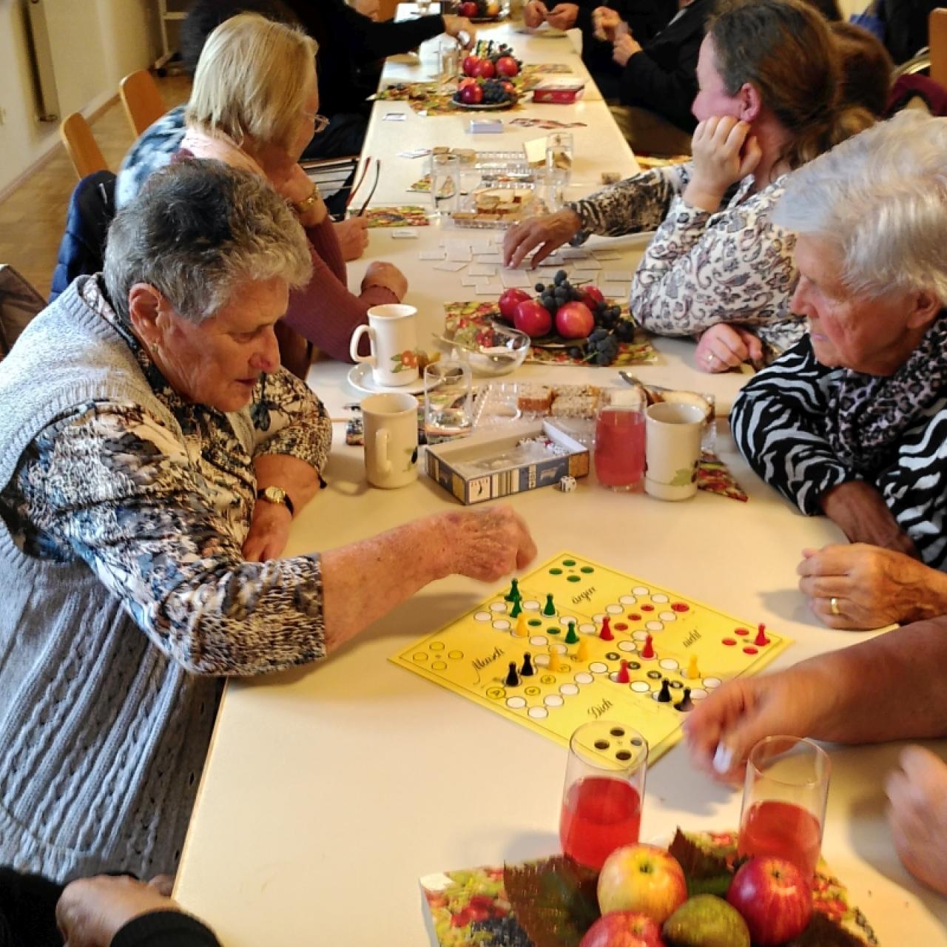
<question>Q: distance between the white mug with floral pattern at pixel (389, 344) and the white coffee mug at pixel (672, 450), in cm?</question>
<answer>Straight line: 47.5 cm.</answer>
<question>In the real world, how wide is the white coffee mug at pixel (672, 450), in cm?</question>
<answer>I'd put it at 6.1 cm.</answer>
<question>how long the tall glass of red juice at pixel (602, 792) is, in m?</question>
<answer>0.119 m end to end.</answer>
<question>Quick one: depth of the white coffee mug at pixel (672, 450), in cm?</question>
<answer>180.5 cm, roughly.</answer>
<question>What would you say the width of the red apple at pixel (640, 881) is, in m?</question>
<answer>Roughly 0.062 m.</answer>
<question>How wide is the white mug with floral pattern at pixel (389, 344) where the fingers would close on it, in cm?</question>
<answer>About 8.8 cm.</answer>
